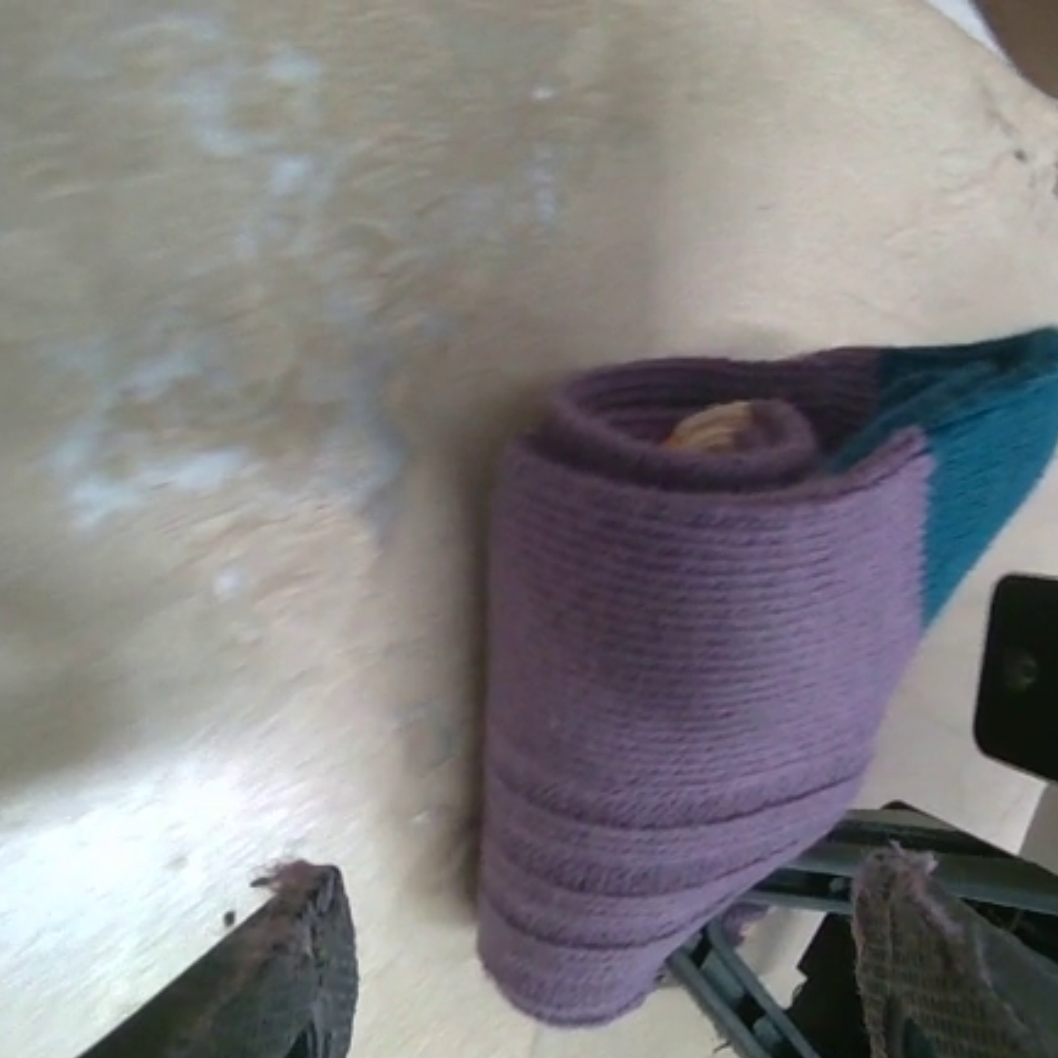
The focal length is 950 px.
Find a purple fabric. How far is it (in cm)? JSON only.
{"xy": [708, 615], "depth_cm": 11.1}
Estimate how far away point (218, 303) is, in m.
0.100
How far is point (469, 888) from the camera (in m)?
0.154
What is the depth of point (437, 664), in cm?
13.6
